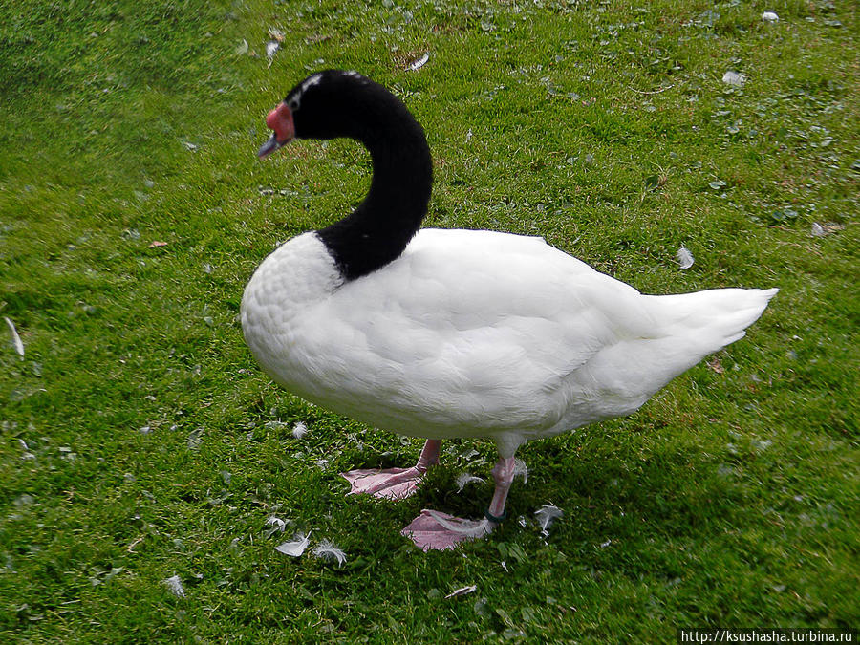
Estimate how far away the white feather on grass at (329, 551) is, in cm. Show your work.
Endpoints: (313, 548), (346, 561)
Physical size ≈ 17.4 cm
Size in the image = √((346 − 313)² + (561 − 548)²) = 35 px
Focal length ≈ 690 px
Distance from the camera = focal length × physical size / size in the image = 690 × 17.4 / 35 = 343.0 cm
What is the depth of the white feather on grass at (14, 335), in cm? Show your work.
Endpoints: (7, 317), (22, 358)
Physical size ≈ 27.2 cm
Size in the image = √((22 − 7)² + (358 − 317)²) = 44 px
Distance from the camera = focal length × physical size / size in the image = 690 × 27.2 / 44 = 426.5 cm
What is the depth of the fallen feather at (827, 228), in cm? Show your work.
Endpoints: (811, 225), (844, 228)
Physical size ≈ 23.8 cm
Size in the image = √((844 − 811)² + (228 − 225)²) = 33 px
Distance from the camera = focal length × physical size / size in the image = 690 × 23.8 / 33 = 497.6 cm
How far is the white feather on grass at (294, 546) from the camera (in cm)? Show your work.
Endpoints: (279, 552), (307, 535)
Physical size ≈ 16.2 cm
Size in the image = √((307 − 279)² + (552 − 535)²) = 33 px
Distance from the camera = focal length × physical size / size in the image = 690 × 16.2 / 33 = 338.7 cm
